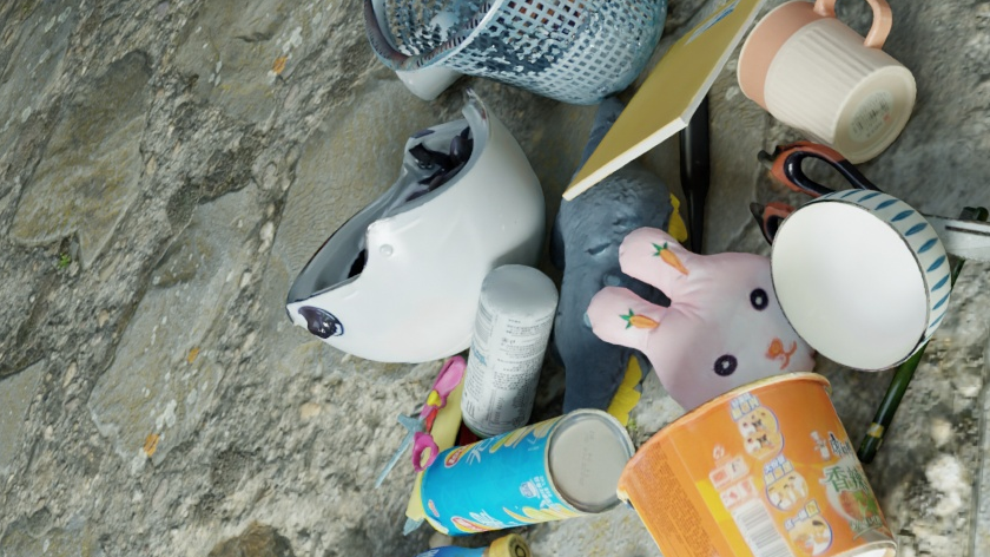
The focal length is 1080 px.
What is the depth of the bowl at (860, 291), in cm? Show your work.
Edges: (862, 189), (862, 371)
Real size across the view ≈ 11.7 cm
Apparent size = 371 - 189 = 182 px
Distance from the camera = focal length × real size / apparent size = 1080 × 11.7 / 182 = 69.4 cm
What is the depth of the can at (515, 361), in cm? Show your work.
Edges: (525, 265), (491, 436)
Real size across the view ≈ 13.6 cm
Apparent size = √((525 - 491)² + (436 - 265)²) = 174 px
Distance from the camera = focal length × real size / apparent size = 1080 × 13.6 / 174 = 84.4 cm
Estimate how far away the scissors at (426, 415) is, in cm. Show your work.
Edges: (463, 380), (375, 484)
Real size across the view ≈ 11.2 cm
Apparent size = √((463 - 375)² + (484 - 380)²) = 136 px
Distance from the camera = focal length × real size / apparent size = 1080 × 11.2 / 136 = 88.9 cm
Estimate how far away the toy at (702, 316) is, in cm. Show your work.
Edges: (589, 325), (791, 325)
Real size across the view ≈ 14.0 cm
Apparent size = 791 - 589 = 202 px
Distance from the camera = focal length × real size / apparent size = 1080 × 14.0 / 202 = 74.9 cm
